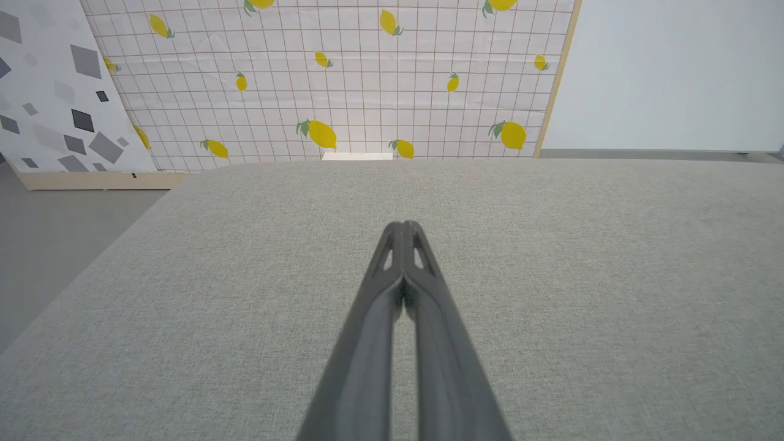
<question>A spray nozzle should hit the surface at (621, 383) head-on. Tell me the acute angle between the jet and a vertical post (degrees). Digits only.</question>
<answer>0</answer>
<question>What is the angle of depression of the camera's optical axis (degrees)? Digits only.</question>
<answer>39</answer>
